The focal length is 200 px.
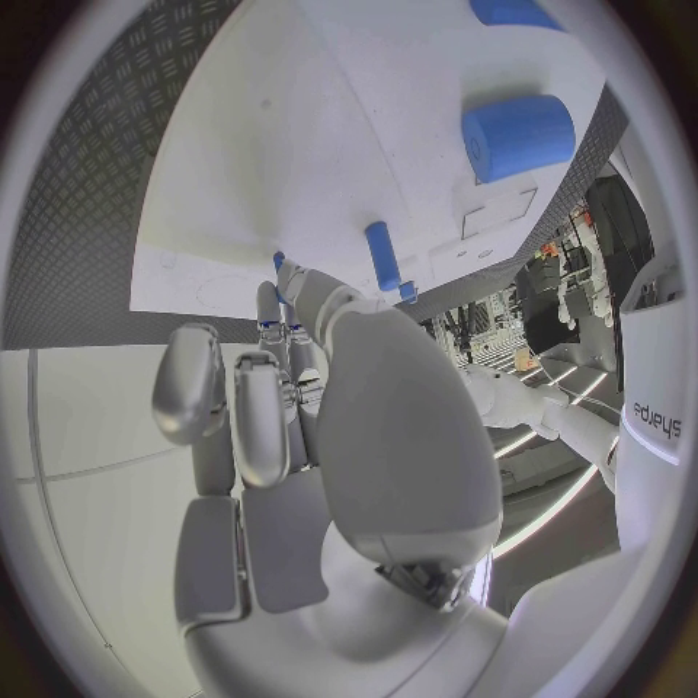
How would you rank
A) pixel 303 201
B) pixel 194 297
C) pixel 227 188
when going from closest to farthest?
pixel 227 188 → pixel 303 201 → pixel 194 297

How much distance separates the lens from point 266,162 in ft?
0.243

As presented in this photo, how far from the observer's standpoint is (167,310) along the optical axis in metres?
0.156

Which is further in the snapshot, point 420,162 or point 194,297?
point 194,297

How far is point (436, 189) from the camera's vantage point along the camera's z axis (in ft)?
0.366

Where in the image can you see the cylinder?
(519, 138)

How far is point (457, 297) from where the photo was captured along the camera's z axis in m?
0.484

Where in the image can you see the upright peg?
(383,255)

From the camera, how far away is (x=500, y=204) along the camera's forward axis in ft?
0.355

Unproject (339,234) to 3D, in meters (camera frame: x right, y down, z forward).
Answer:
(-0.002, -0.070, 0.142)

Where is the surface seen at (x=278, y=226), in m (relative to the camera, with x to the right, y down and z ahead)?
(-0.042, -0.065, 0.116)

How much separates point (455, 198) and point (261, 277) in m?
0.174

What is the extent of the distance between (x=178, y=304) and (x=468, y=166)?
266mm

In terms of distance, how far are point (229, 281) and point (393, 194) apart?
0.147 metres

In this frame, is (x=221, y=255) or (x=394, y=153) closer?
(x=394, y=153)

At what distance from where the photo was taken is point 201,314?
19.3 centimetres

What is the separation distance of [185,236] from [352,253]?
0.134m

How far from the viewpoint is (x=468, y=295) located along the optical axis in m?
0.503

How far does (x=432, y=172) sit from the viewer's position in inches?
3.83
